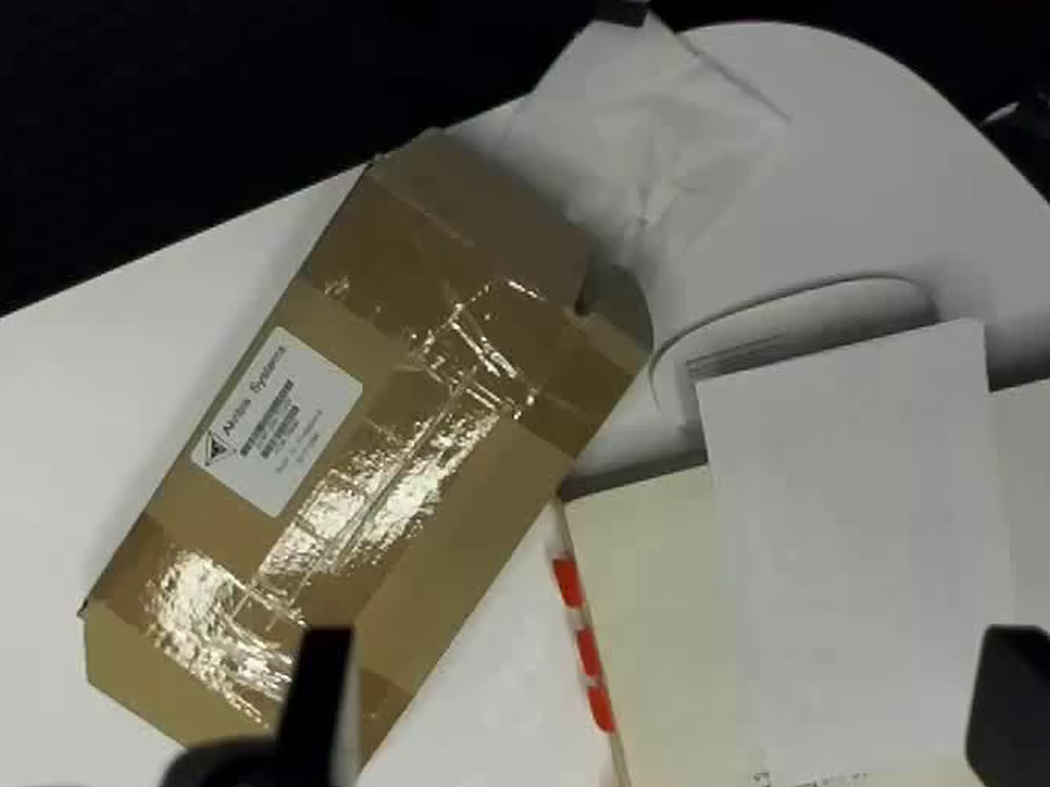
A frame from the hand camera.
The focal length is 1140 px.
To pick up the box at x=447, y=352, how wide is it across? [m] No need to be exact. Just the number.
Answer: 0.16
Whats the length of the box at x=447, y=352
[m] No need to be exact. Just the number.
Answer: 0.31
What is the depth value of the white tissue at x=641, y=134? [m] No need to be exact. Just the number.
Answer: 0.57
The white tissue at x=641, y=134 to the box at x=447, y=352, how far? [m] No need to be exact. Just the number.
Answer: 0.16
